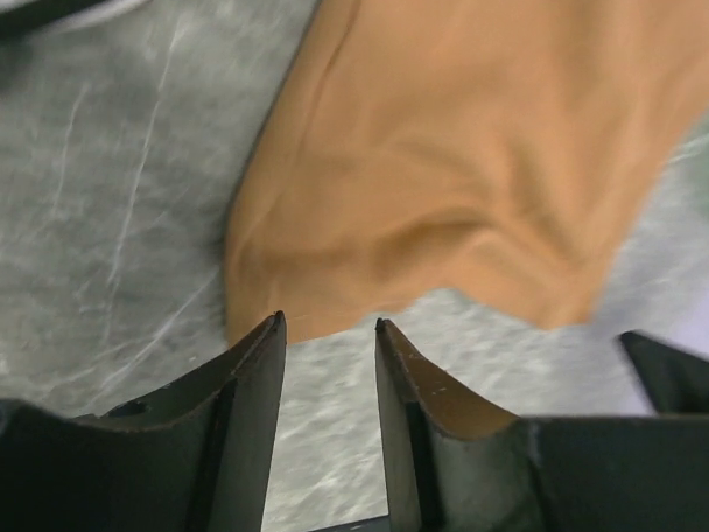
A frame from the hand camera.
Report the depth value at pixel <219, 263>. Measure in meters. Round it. 0.19
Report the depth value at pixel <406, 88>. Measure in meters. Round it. 0.21
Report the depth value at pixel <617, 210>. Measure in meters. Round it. 0.40
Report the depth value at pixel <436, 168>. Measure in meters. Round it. 0.24
